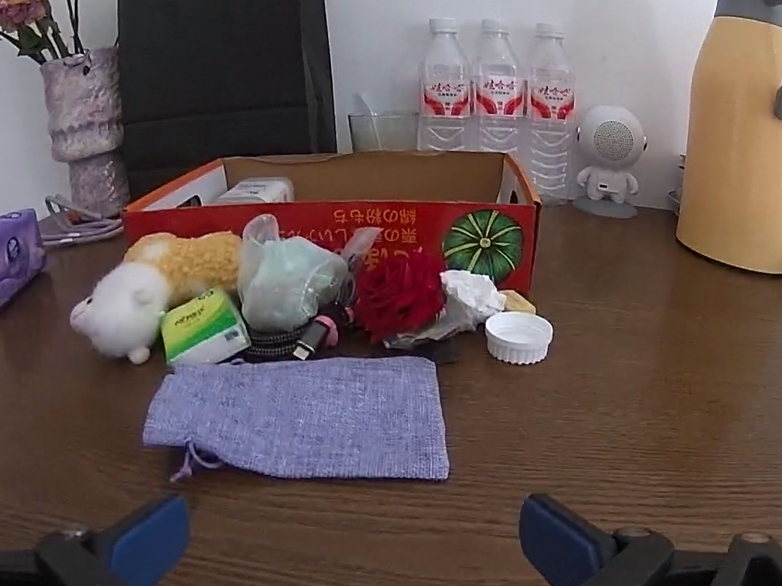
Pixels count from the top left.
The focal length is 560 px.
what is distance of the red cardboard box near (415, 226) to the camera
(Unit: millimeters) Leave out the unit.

385

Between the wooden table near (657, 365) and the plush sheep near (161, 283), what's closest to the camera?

wooden table

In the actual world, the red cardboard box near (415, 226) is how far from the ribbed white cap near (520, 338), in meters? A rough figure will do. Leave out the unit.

0.12

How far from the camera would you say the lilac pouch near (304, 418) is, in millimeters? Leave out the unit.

269

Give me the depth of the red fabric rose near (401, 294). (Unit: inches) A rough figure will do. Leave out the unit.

12

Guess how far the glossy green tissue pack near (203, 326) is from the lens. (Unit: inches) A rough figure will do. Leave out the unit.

13

